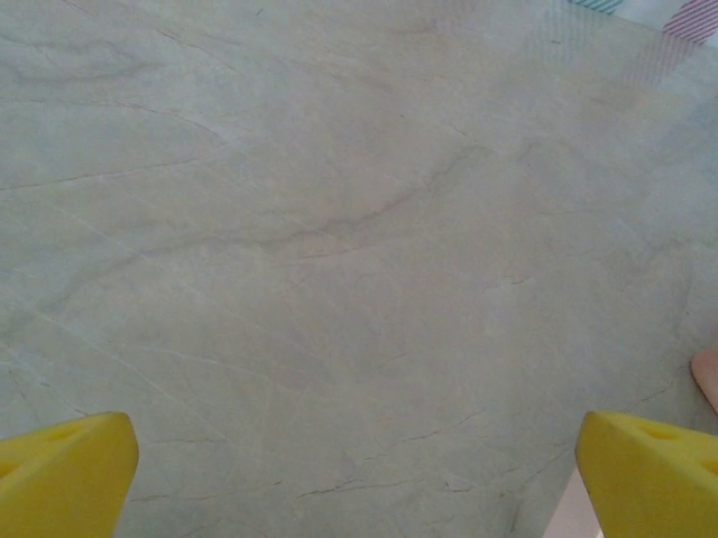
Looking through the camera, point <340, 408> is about 17 cm away.
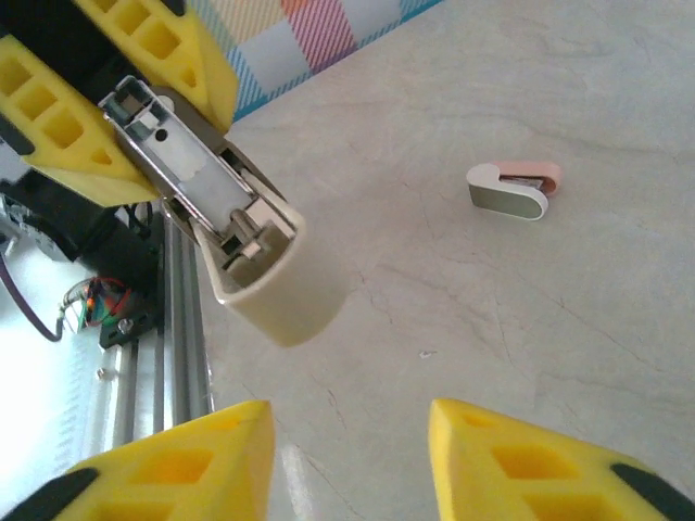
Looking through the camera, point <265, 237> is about 12 cm away.
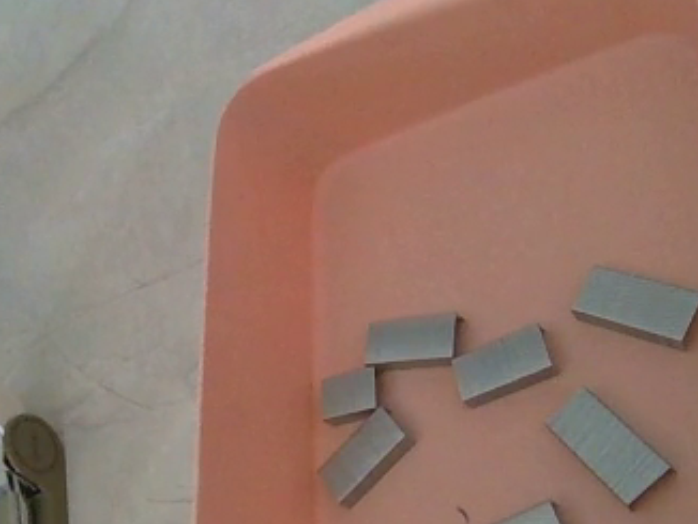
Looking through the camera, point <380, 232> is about 25 cm away.
